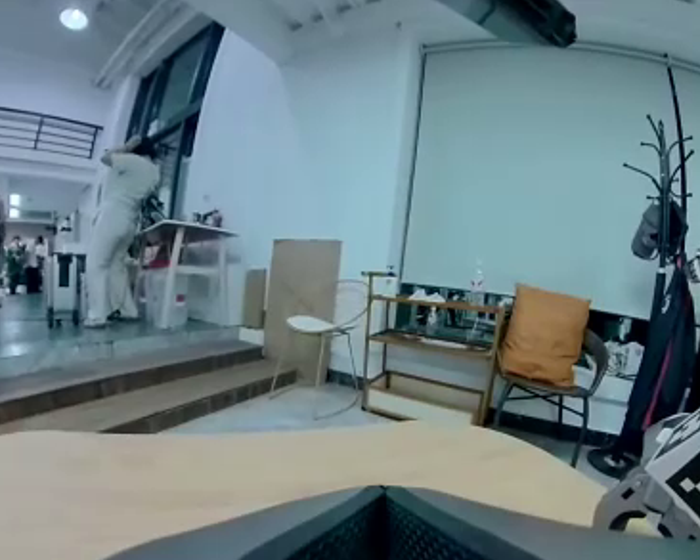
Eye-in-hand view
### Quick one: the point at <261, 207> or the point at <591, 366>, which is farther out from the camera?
the point at <261, 207>

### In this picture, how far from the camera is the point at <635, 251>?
1.05 m

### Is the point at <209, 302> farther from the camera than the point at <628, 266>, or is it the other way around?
the point at <209, 302>

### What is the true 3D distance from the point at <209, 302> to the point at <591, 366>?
2.81 m

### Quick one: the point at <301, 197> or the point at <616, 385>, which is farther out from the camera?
the point at <301, 197>

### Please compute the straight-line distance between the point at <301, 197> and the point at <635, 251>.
2.10 m

